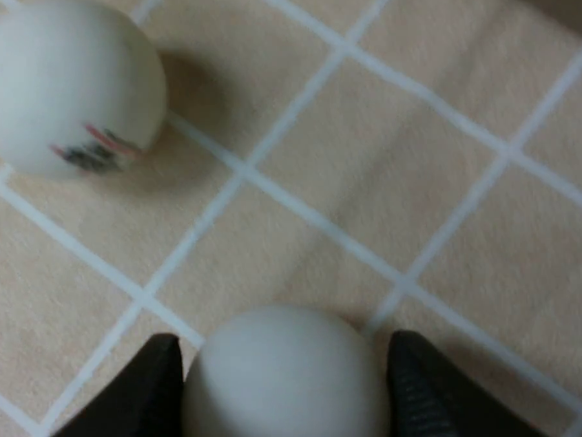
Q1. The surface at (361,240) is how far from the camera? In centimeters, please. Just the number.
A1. 13.8

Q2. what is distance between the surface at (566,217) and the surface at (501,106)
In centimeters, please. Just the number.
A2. 3.0

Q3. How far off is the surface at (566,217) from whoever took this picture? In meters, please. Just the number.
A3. 0.138

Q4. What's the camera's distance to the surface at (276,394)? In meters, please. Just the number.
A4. 0.096

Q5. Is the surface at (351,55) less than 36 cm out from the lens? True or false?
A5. True.

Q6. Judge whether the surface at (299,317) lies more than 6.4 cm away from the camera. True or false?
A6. True.

